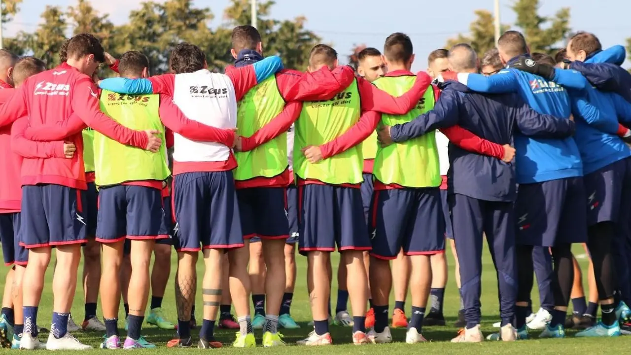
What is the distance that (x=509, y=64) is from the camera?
56.7 ft

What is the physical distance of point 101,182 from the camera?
15641 mm

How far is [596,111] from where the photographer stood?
712 inches

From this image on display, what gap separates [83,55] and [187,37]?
53.8 meters

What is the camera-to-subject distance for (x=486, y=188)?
53.3 feet

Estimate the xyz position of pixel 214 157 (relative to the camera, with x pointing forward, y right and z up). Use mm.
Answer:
(15680, -826, 167)

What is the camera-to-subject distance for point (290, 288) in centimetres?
2081

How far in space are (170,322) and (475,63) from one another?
495 cm

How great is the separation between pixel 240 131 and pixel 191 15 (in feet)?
185

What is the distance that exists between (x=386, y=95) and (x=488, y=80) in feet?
3.00

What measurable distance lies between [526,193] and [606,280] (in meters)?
1.46

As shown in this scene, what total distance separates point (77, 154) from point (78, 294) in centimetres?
1043

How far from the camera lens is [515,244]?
1683 centimetres

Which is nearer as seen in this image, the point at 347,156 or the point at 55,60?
the point at 347,156

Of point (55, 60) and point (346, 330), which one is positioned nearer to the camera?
point (346, 330)

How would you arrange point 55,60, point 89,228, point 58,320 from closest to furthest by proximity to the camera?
point 58,320 → point 89,228 → point 55,60

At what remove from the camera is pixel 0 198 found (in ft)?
56.8

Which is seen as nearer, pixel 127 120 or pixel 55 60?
pixel 127 120

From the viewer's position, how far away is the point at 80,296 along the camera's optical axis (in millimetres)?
25750

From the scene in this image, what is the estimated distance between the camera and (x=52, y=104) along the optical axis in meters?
16.0

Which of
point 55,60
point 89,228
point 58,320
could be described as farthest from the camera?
point 55,60

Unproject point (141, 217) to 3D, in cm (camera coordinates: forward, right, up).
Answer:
(1545, -140, -32)

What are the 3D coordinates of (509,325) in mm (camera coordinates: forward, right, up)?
(16344, 1653, -1259)
